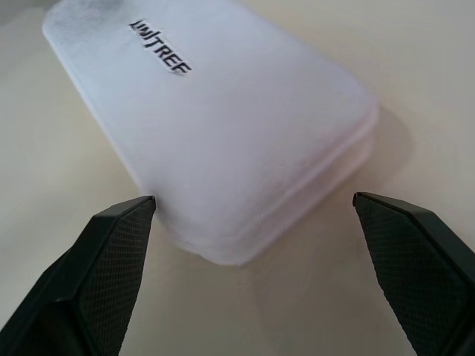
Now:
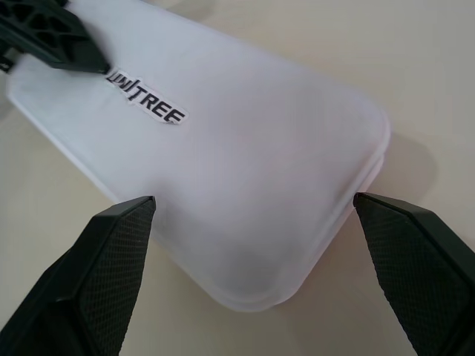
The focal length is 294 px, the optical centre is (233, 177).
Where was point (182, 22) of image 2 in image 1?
out of view
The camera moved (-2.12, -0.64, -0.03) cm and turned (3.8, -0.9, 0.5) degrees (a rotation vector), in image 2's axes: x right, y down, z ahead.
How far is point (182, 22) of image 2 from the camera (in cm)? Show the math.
Match in image 1: out of view, so can't triangulate
Estimated depth ≈ 14.8 cm
